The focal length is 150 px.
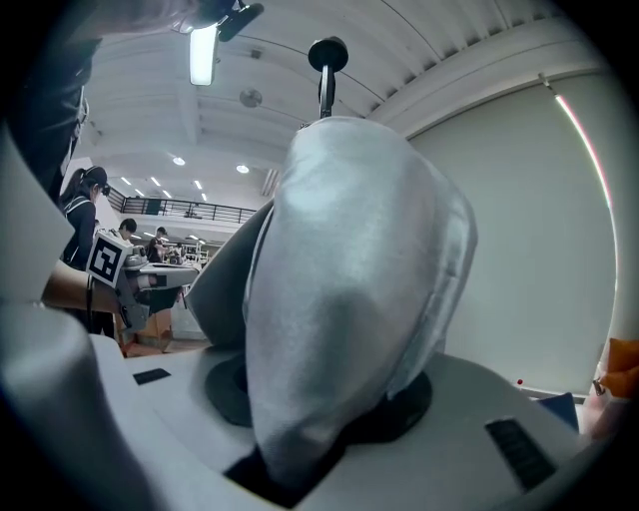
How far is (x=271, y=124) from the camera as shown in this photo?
1.512 m

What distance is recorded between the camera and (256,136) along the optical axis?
1.682 metres

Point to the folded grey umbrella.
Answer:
(340, 298)

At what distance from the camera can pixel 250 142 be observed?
176.0cm

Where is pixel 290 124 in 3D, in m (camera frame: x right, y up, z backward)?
(-0.387, 1.648, -1.528)

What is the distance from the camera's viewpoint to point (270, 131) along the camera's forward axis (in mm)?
1622

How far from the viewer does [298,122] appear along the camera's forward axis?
150.2 cm

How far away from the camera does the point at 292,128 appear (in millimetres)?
1597

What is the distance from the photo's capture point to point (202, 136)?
143.9 centimetres

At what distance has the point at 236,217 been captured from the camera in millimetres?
6709

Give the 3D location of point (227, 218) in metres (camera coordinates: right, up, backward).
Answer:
(-4.532, 1.791, -6.514)
